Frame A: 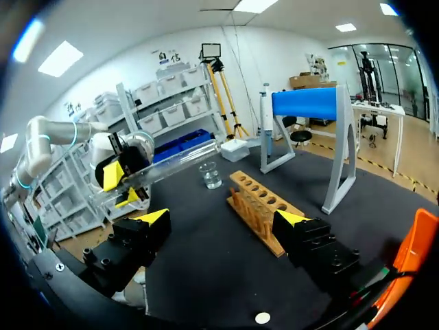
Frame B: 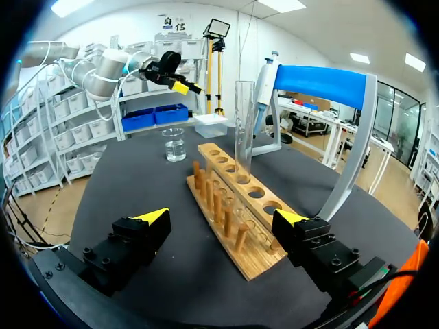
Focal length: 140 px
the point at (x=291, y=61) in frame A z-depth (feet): 8.8
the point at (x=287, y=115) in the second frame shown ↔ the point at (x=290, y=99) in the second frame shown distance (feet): 3.9
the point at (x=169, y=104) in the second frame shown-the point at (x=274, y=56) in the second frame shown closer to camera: point at (x=274, y=56) in the second frame shown
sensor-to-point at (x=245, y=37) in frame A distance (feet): 7.1
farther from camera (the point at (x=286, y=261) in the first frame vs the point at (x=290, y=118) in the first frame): point at (x=290, y=118) in the first frame
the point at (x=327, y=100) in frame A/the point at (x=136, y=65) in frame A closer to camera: point at (x=327, y=100) in frame A
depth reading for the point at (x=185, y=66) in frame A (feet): 6.6
